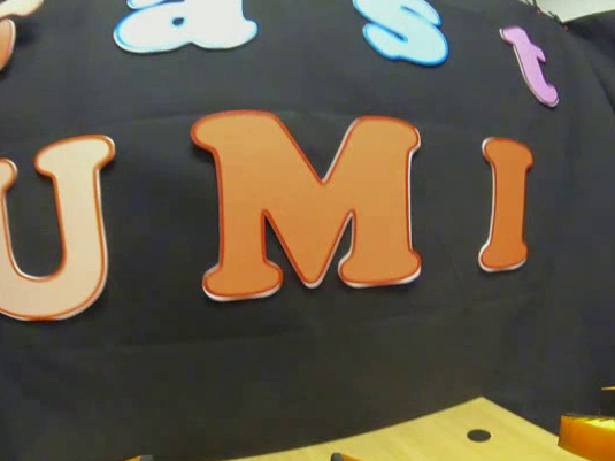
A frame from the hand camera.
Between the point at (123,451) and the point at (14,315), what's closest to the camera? point at (14,315)
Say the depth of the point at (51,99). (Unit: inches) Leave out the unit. 17.0
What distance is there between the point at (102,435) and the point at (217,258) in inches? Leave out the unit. 16.9
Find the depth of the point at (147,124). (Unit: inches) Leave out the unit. 18.6
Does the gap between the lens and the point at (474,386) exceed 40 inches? no
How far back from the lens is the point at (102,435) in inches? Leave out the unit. 18.6
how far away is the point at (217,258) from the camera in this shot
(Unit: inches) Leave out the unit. 20.0
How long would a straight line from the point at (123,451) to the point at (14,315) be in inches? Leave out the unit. 13.9
